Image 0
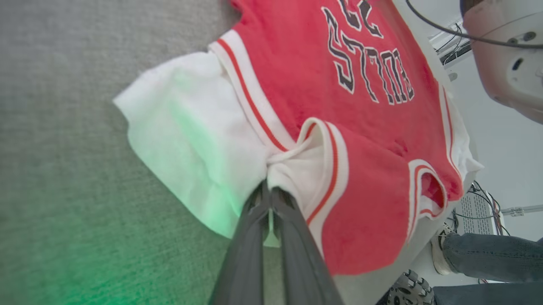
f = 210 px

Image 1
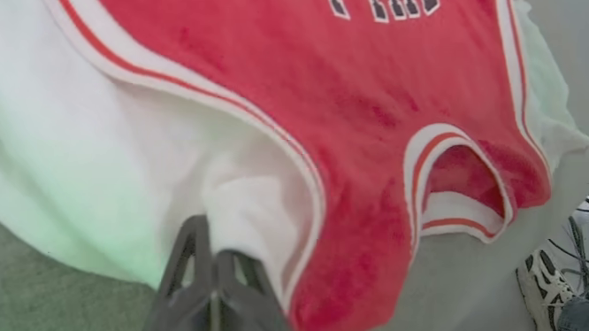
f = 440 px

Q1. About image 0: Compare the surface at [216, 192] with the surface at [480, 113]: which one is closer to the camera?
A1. surface at [216, 192]

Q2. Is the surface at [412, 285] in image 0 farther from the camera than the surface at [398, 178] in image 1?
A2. Yes.

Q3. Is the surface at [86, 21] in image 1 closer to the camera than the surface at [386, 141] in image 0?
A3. Yes.

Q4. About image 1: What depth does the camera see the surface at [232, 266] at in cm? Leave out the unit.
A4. 8.2

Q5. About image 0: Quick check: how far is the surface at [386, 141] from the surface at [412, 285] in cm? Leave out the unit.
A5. 42.8

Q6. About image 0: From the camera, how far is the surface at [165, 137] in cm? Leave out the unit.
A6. 8.6

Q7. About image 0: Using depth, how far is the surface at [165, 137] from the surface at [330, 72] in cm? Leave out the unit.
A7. 12.4

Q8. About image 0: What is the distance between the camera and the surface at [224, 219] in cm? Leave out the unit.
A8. 8.9

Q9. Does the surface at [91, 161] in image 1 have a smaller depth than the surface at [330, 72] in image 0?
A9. Yes.

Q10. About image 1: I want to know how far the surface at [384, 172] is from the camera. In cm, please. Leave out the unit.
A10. 19.1

